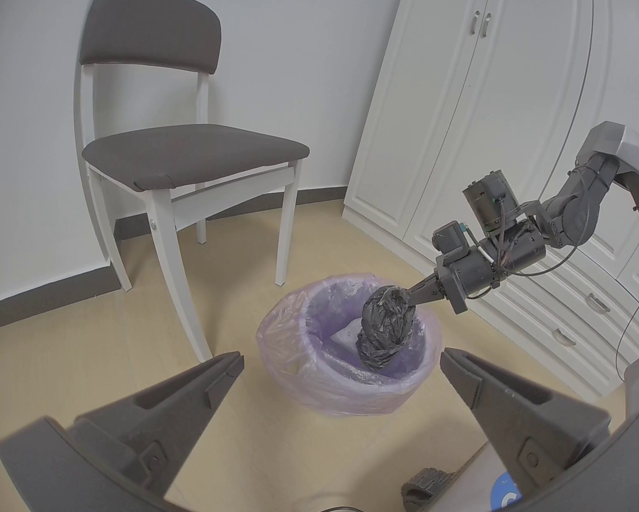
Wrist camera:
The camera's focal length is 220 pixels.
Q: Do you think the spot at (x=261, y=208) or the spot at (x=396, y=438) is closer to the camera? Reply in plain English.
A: The spot at (x=396, y=438), it seems.
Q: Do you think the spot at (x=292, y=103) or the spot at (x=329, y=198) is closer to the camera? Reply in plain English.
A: The spot at (x=292, y=103), it seems.
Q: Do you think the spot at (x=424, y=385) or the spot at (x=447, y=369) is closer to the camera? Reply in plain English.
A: The spot at (x=447, y=369), it seems.
